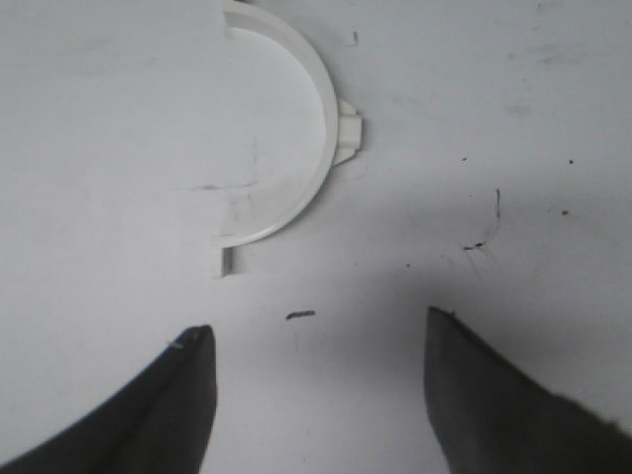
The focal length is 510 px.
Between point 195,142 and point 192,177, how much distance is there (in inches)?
0.75

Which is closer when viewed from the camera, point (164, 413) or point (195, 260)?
point (164, 413)

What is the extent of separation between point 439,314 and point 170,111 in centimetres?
17.8

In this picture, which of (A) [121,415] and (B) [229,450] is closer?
(A) [121,415]

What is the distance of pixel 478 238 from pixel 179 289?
0.530ft

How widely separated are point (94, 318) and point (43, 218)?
0.060 meters

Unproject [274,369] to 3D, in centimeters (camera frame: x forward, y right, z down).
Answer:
(27.2, -2.2, 7.0)

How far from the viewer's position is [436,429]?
4.46 inches

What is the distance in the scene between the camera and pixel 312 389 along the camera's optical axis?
27.2cm

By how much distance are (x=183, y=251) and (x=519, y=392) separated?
21.6 cm

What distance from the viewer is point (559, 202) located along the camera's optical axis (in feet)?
0.895

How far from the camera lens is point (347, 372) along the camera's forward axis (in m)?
0.272

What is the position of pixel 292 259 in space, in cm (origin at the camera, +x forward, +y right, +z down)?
(27.2, -1.3, 1.2)

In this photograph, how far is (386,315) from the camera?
0.272m

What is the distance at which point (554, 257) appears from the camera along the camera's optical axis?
0.273 meters

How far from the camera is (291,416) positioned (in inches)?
10.73

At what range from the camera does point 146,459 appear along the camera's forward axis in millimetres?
75

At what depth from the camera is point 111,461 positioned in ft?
0.220

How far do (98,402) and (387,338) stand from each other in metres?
0.155

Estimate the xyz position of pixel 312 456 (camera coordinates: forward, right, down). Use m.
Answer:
(0.273, -0.002, 0.115)
